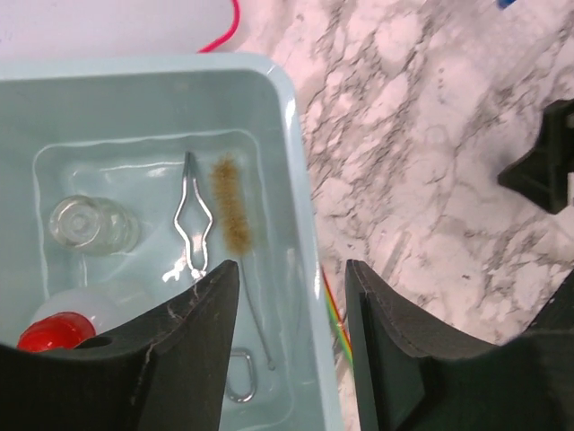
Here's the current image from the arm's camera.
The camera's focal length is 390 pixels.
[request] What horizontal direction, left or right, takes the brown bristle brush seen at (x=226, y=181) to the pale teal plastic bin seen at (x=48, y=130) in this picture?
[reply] Left
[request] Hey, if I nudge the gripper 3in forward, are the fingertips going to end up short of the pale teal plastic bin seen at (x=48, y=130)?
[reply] Yes
